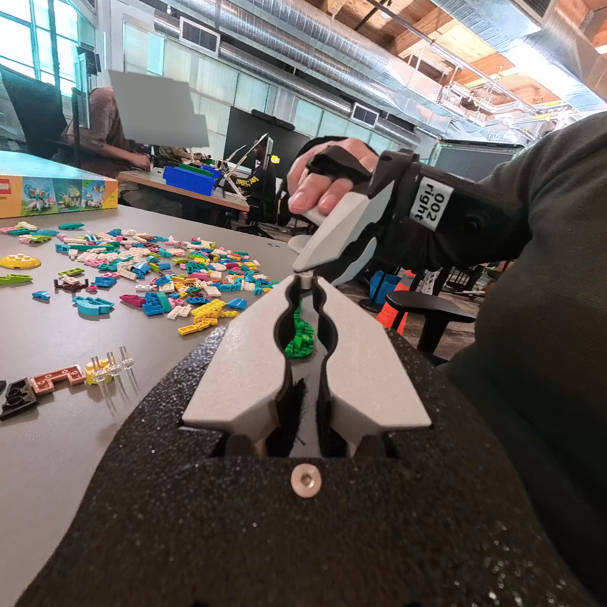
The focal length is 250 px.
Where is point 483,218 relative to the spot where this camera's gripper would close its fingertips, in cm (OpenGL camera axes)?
(13.7, 4.9, -4.2)

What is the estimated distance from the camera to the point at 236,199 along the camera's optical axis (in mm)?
1916

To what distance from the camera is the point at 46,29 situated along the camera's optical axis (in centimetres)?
408.6

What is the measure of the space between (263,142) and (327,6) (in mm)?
2669

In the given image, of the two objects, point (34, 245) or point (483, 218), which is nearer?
point (483, 218)

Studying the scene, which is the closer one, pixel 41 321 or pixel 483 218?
pixel 483 218

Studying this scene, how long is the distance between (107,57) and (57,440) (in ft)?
24.363

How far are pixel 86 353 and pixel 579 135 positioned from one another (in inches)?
19.16

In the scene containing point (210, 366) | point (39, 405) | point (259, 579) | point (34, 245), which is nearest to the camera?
point (259, 579)

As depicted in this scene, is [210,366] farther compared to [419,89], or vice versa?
[419,89]

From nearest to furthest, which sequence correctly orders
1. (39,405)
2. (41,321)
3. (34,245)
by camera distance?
(39,405), (41,321), (34,245)

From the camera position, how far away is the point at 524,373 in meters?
0.220

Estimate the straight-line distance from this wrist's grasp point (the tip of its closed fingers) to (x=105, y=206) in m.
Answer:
0.626

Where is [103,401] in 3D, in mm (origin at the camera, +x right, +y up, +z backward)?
(-132, -64, -168)

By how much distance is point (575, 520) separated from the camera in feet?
0.612

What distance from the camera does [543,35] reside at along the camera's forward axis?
2323mm

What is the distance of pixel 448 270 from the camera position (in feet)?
7.724

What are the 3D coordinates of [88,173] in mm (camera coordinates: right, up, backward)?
(-454, 275, -539)

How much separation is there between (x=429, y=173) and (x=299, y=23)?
5075 mm

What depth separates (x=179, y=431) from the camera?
62 millimetres

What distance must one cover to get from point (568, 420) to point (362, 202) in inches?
8.63

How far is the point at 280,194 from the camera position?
340.6 cm

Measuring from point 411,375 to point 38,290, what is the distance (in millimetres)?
343

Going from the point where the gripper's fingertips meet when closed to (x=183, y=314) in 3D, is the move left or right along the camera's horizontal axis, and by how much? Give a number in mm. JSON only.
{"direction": "left", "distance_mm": 130}

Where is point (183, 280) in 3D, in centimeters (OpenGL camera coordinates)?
(-16.1, 3.0, -34.3)

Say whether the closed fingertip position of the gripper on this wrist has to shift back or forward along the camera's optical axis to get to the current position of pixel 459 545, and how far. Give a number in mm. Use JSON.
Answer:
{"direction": "back", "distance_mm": 110}

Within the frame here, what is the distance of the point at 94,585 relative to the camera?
0.125ft
